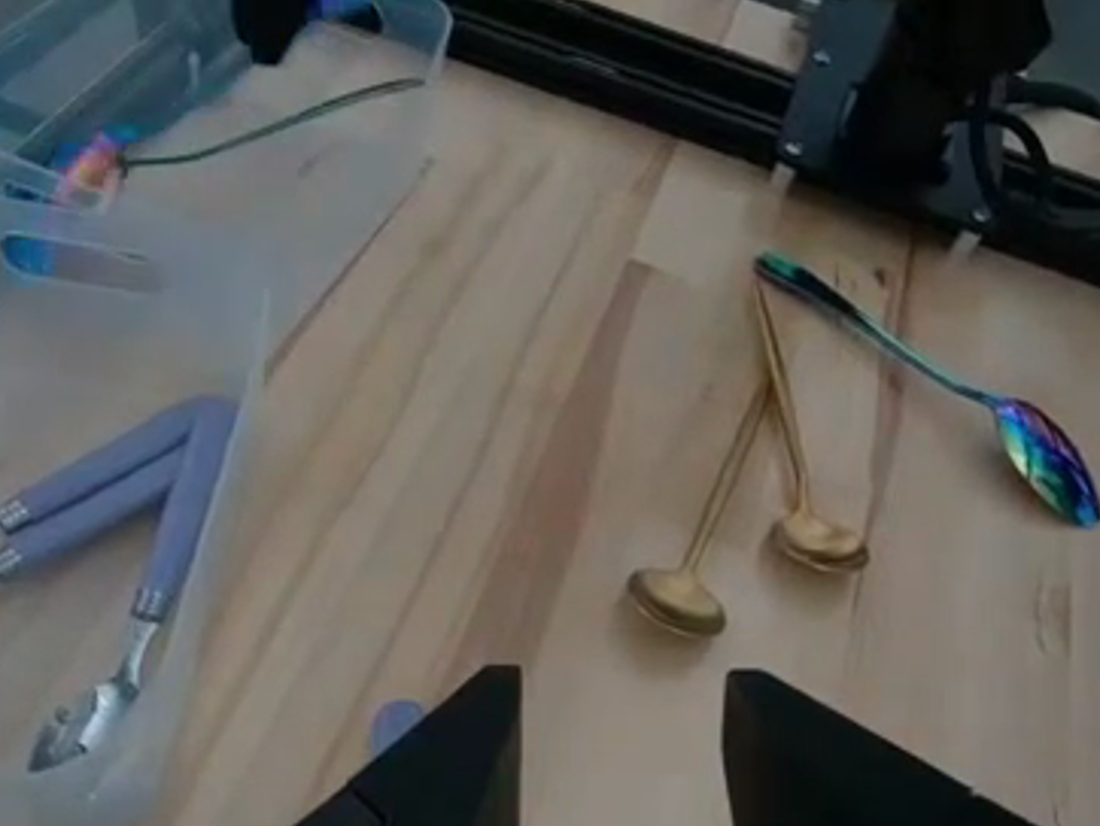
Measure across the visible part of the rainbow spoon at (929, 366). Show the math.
Real span ≈ 18.1 cm
Opposite edges: (800, 264), (1098, 500)
Span in pixels = √((1098 - 800)² + (500 - 264)²) = 380 px
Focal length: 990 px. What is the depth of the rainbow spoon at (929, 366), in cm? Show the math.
Distance = focal length × real span / span in pixels = 990 × 18.1 / 380 = 47.2 cm
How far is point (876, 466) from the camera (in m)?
0.441
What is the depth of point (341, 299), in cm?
43.7
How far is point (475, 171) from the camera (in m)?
0.506
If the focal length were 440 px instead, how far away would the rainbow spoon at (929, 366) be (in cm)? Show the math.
Distance = focal length × real span / span in pixels = 440 × 18.1 / 380 = 21.0 cm
